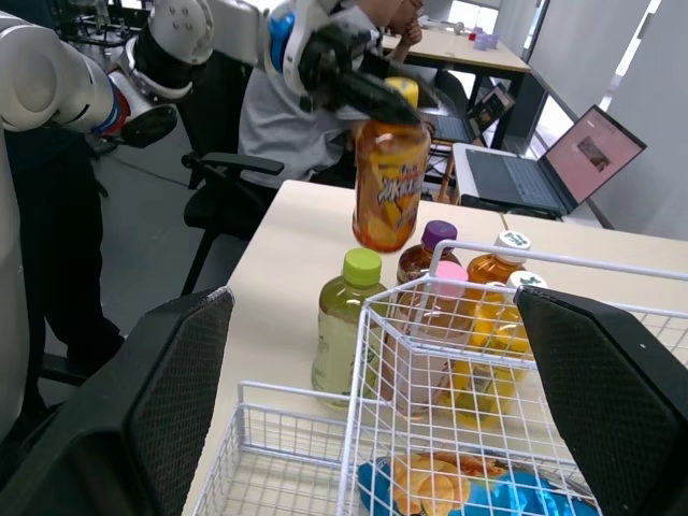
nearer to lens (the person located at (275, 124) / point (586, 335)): Point (586, 335).
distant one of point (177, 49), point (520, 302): Point (177, 49).
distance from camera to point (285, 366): 41.5 cm.
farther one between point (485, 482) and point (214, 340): Point (485, 482).
